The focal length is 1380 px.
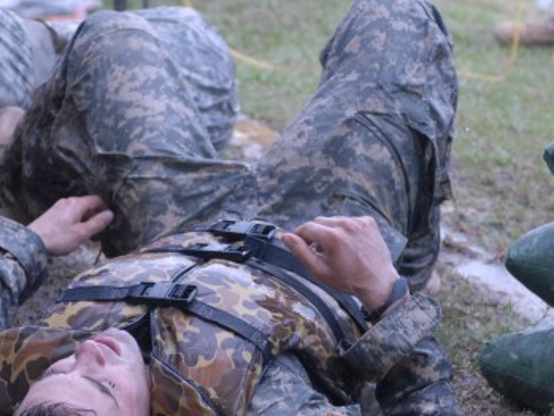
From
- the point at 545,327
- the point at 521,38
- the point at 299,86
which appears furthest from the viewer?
the point at 521,38

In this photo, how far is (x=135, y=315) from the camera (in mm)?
2638

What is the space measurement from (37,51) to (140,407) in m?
2.24

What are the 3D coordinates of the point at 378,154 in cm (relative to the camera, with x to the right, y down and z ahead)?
(24, -12, 321)

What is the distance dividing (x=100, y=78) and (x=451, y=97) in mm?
863

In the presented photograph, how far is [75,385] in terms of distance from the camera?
2359 millimetres

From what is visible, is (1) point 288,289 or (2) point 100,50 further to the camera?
(2) point 100,50

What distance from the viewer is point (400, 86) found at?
329cm

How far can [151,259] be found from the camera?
285 cm

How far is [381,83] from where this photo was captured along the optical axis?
328 centimetres

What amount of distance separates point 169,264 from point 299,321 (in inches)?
12.2

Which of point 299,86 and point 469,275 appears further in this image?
point 299,86

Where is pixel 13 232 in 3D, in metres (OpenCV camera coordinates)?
(-0.62, 0.06, 3.24)

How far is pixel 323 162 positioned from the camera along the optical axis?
10.6 ft

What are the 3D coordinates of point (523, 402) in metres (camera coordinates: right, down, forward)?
(0.58, 0.46, 3.26)

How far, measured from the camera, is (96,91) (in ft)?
11.1

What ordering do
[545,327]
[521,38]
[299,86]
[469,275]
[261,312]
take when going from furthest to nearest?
[521,38] > [299,86] > [469,275] > [545,327] > [261,312]

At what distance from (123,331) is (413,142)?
1.00 meters

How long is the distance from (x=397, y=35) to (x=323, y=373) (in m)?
0.97

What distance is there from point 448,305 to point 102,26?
126cm

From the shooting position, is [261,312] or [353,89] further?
[353,89]

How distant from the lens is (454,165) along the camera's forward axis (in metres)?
5.30

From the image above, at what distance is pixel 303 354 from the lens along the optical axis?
2713 millimetres
